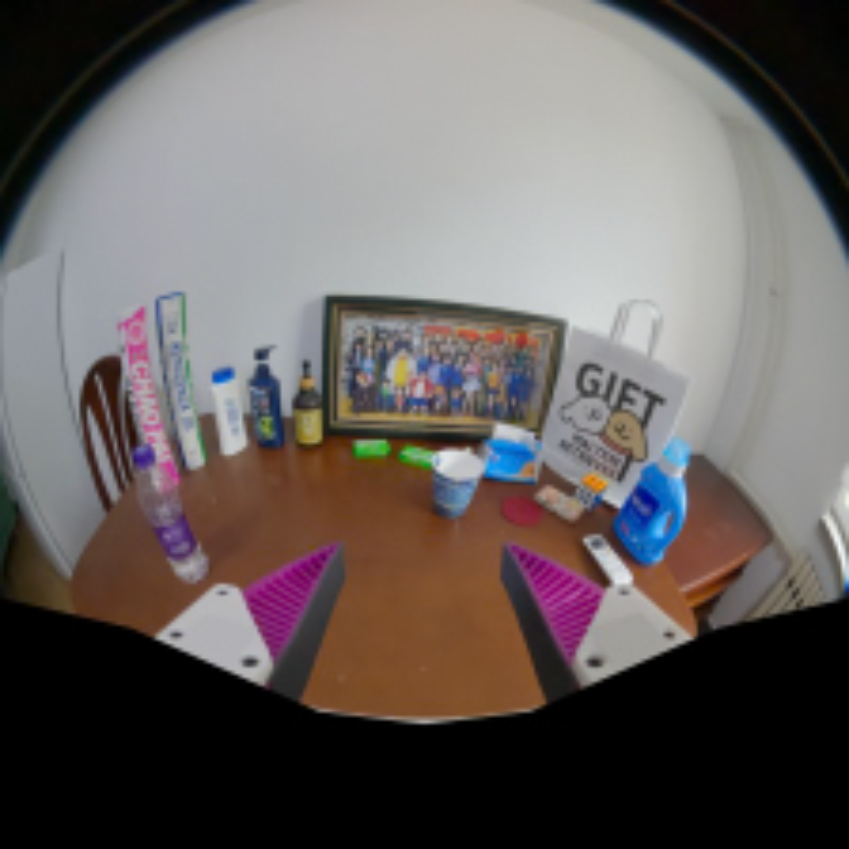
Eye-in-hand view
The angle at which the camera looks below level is 28°.
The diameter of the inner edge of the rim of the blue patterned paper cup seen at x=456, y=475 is 87 millimetres.
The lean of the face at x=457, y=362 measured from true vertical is 12°.
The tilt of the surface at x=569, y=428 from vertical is 2°.
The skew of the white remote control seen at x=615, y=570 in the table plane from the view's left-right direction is 76°.
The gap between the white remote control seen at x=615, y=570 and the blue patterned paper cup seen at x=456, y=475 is 231 millimetres.
